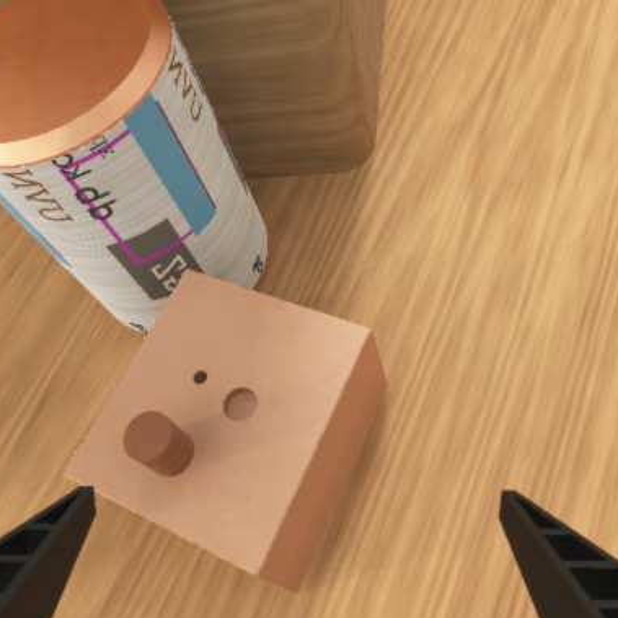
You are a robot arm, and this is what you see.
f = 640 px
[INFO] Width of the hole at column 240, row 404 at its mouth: 10 millimeters
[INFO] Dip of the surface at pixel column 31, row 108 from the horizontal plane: 0 degrees
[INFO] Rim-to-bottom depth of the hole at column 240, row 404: 4 millimeters
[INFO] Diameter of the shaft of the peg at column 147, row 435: 14 millimeters
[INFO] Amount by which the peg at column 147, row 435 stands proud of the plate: 17 millimeters
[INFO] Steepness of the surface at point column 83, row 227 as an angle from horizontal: 90 degrees
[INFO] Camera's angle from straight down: 31 degrees
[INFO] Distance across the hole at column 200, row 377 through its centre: 5 millimeters
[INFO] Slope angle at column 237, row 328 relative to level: 0 degrees
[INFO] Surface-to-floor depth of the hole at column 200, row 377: 5 millimeters
